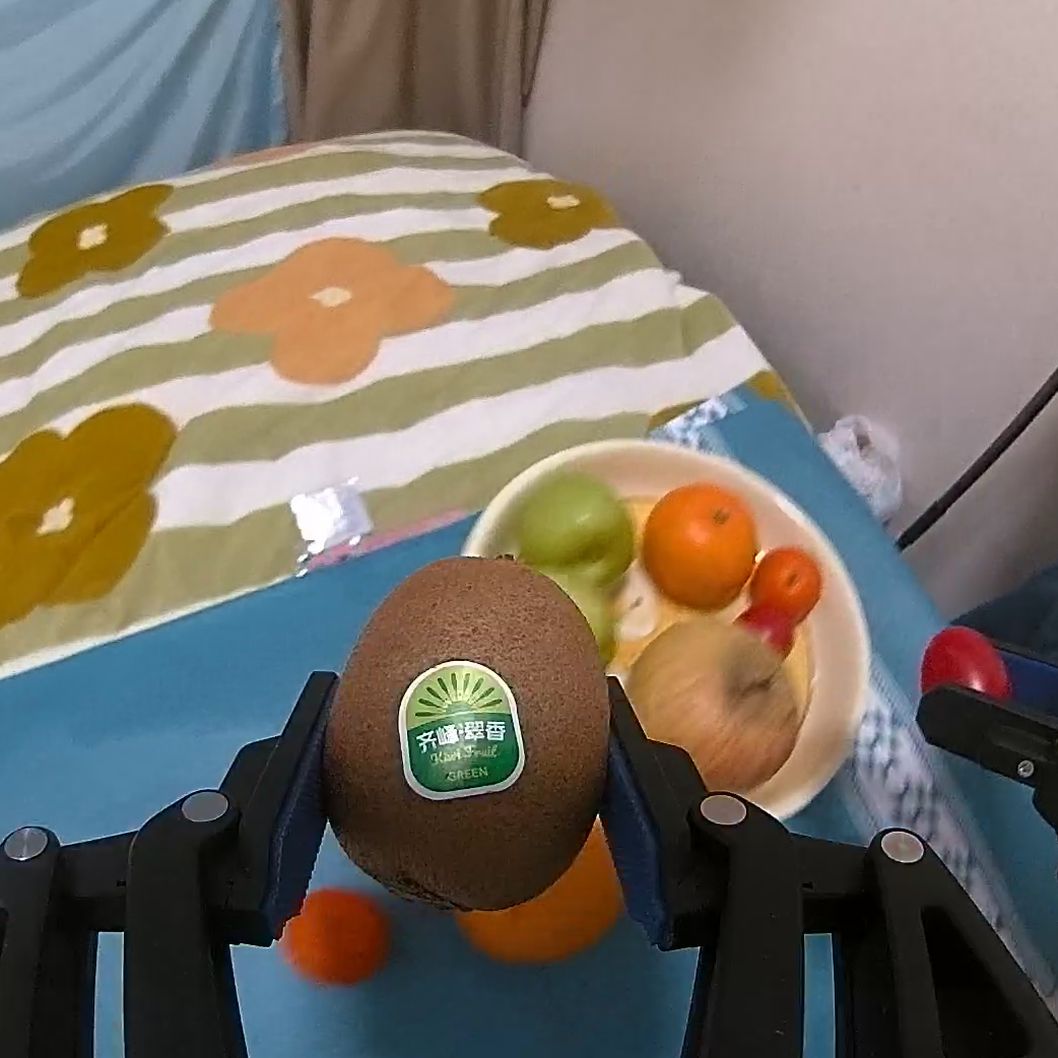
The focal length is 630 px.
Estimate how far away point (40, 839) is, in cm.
6.2
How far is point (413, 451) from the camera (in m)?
0.60
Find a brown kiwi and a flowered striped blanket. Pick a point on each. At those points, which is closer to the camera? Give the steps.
Brown kiwi: pixel (478, 648), depth ~ 9.4 cm
Flowered striped blanket: pixel (66, 442), depth ~ 55.7 cm
Compare the depths: 9.4 < 55.7
Closer to the camera: brown kiwi
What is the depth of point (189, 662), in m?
0.27
